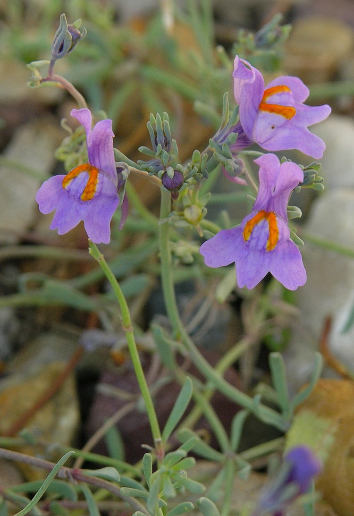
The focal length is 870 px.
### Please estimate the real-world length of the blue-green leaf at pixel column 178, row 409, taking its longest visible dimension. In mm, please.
11

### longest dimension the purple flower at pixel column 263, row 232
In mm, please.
19

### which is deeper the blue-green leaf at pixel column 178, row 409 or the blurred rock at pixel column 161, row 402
blurred rock

